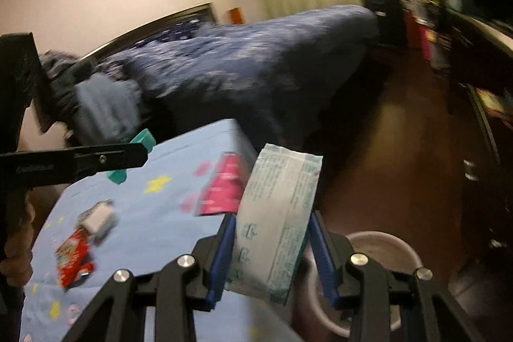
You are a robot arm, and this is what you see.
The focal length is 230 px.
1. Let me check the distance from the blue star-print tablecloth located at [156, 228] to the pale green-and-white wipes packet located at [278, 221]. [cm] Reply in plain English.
The direct distance between the blue star-print tablecloth located at [156, 228] and the pale green-and-white wipes packet located at [278, 221] works out to 20.1 centimeters.
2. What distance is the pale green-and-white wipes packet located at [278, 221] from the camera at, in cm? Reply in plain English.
Measured from the camera, the pale green-and-white wipes packet located at [278, 221] is 11.3 centimeters away.
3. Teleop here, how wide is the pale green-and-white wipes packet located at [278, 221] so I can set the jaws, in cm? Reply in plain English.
Edge to edge, the pale green-and-white wipes packet located at [278, 221] spans 3.8 centimeters.
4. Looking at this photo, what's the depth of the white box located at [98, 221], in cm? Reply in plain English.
Measured from the camera, the white box located at [98, 221] is 24.7 centimeters away.
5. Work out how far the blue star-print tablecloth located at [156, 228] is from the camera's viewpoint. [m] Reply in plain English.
In camera coordinates, the blue star-print tablecloth located at [156, 228] has a depth of 0.240 meters.
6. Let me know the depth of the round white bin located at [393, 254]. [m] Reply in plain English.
The z-distance from the camera to the round white bin located at [393, 254] is 0.405 meters.
